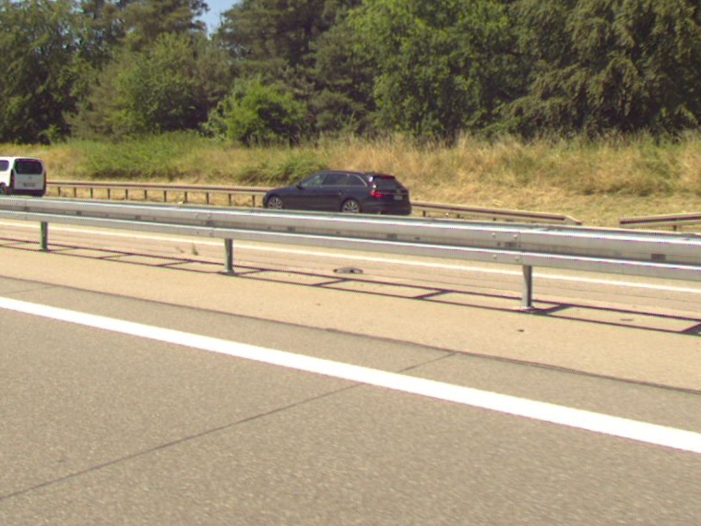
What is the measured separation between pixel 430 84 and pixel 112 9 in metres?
42.1

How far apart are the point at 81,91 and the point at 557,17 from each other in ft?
151

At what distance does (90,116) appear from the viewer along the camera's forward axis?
2682 inches

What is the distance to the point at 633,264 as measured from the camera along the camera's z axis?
25.0ft

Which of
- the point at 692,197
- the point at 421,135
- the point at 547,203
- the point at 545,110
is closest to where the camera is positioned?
the point at 692,197

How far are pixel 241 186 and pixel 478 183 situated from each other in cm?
1161

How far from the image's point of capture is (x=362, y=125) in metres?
54.2

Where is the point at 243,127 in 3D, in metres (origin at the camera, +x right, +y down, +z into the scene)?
(-5.95, -7.31, 50.57)

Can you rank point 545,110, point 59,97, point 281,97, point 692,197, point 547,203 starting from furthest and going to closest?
point 59,97
point 281,97
point 545,110
point 547,203
point 692,197

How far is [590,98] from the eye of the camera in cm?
4282

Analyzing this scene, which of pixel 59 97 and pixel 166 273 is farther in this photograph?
pixel 59 97

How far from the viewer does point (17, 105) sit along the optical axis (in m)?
74.1

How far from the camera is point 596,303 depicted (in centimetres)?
934

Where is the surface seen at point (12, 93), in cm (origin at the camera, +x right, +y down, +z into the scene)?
(-2847, -1371, 7500)

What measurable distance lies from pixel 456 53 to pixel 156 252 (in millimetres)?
35112

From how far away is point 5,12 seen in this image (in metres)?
74.9

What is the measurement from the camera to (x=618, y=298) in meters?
9.89

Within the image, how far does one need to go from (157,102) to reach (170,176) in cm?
1703

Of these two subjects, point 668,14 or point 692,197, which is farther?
point 668,14

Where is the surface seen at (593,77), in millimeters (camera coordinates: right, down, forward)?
(10682, -7970, 40499)

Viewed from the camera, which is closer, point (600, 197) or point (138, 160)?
point (600, 197)

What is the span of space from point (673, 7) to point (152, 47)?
4359cm

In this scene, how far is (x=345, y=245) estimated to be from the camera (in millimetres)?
9401
